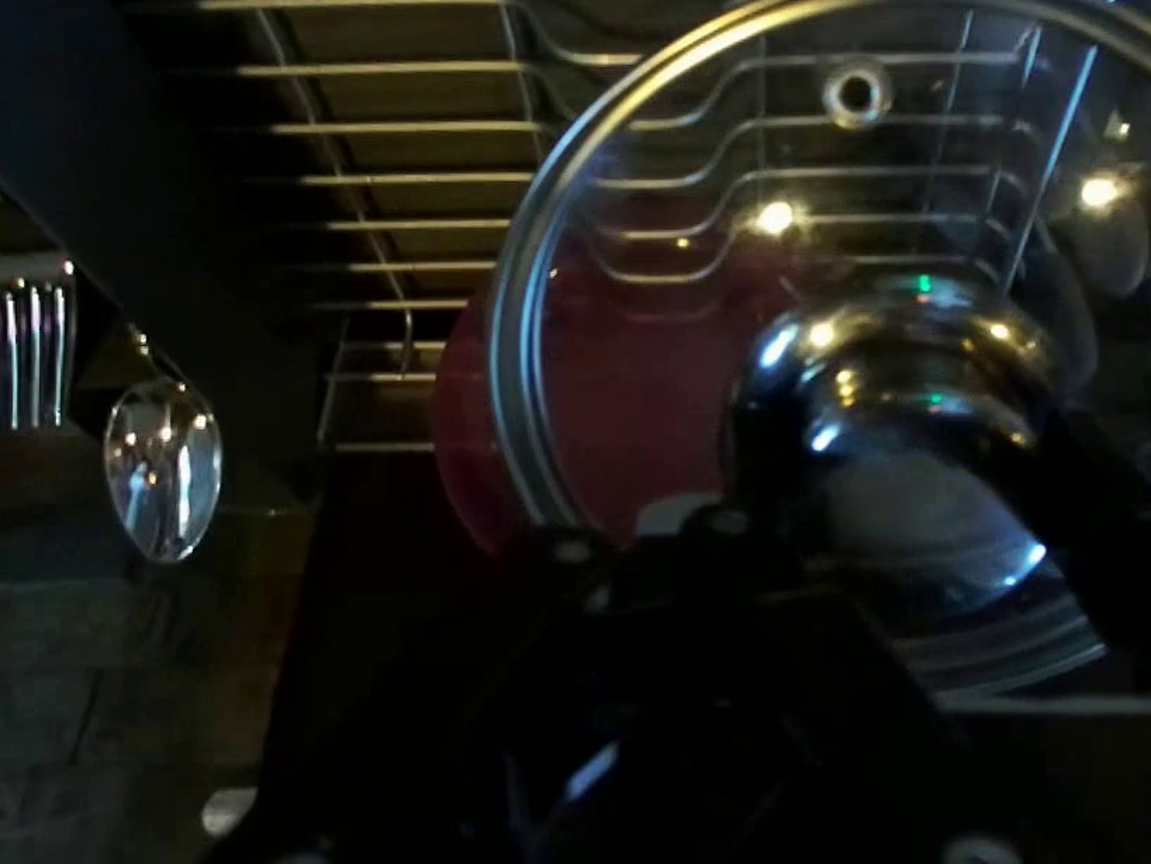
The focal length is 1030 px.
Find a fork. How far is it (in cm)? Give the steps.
Location: (24, 335)
Edge pixels: (23, 253), (32, 430)
Apparent span = √((32 − 23)² + (430 − 253)²) = 177 px
Actual span ≈ 5.4 cm
Distance = focal length × actual span / apparent span = 1030 × 5.4 / 177 = 31.4 cm
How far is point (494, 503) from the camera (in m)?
0.40
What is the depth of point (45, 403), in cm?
31.6
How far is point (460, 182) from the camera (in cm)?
44.0
